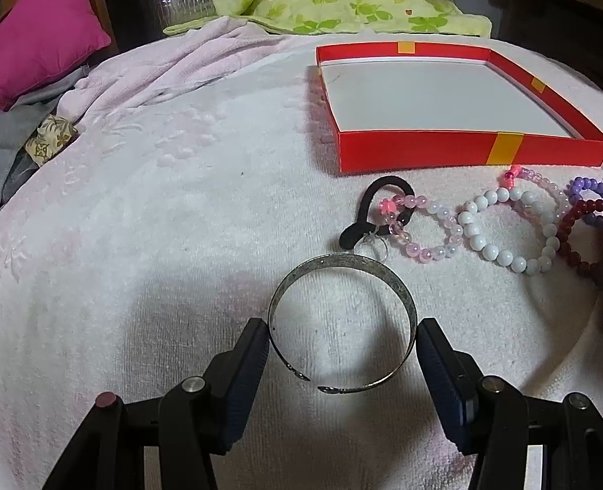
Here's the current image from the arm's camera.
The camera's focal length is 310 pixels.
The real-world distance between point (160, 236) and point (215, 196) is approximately 5.0 centimetres.
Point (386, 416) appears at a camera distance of 11.6 centimetres.
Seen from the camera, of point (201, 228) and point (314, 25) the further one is point (314, 25).
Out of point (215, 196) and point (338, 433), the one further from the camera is point (215, 196).
